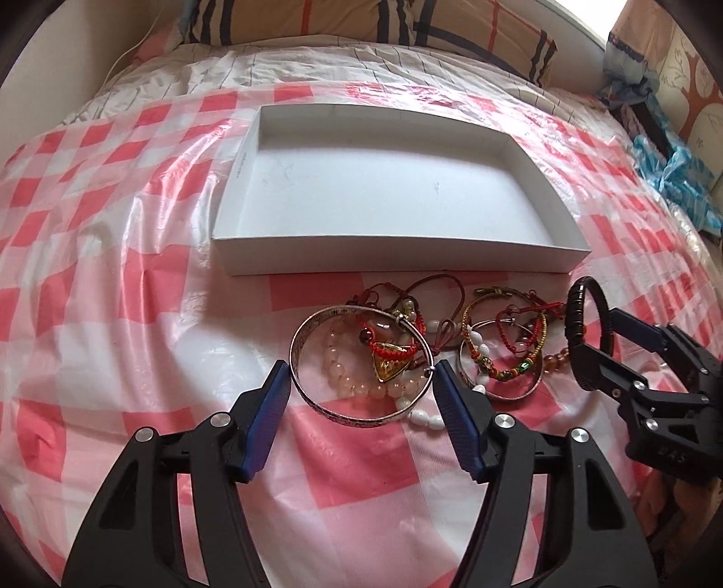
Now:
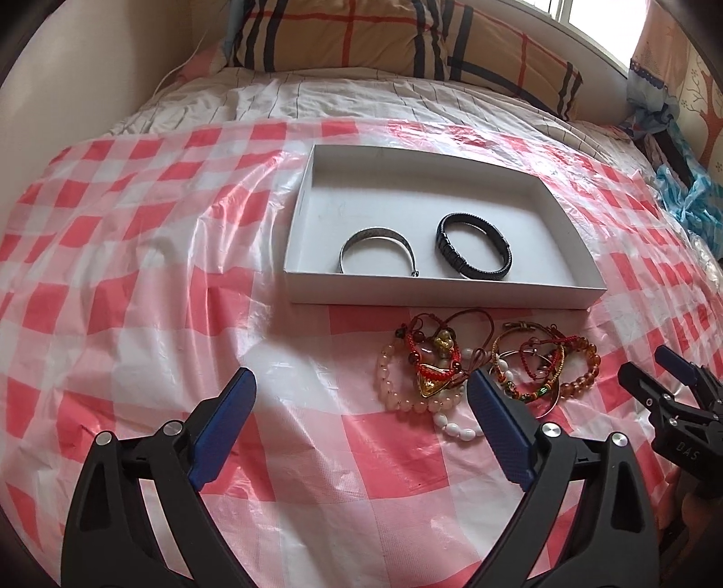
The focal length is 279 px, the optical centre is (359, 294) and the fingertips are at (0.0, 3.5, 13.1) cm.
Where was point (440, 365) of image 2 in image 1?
[400, 342]
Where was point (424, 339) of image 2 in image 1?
[380, 313]
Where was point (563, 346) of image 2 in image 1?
[544, 314]
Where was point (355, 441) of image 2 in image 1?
[302, 438]
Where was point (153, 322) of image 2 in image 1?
[90, 315]
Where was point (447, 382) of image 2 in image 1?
[408, 362]
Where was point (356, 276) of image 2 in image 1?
[300, 237]
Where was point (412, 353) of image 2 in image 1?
[363, 330]
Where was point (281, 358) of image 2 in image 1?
[217, 343]
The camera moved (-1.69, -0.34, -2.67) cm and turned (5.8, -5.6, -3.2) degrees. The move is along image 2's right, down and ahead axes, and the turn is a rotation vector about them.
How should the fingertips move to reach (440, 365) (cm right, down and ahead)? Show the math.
Match in image 1: (400, 342)
Lens distortion: too large to triangulate
Depth by eye ≈ 17.1 cm
Right of the camera ≈ 5.2 cm
Down from the camera ≈ 4.6 cm
From the fingertips = (right, down, depth) - fingertips = (5.2, 4.6, 17.1) - (0.0, 3.5, 13.1) = (5.2, 1.1, 4.0) cm
Between the fingers? no
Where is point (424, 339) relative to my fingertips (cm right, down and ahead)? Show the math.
Match in image 1: (380, 313)
Lens distortion: too large to triangulate
Depth by eye ≈ 18.2 cm
Right of the camera ≈ 4.4 cm
Down from the camera ≈ 3.0 cm
From the fingertips = (right, down, depth) - fingertips = (4.4, 3.0, 18.2) - (0.0, 3.5, 13.1) = (4.4, -0.5, 5.1) cm
Between the fingers? no
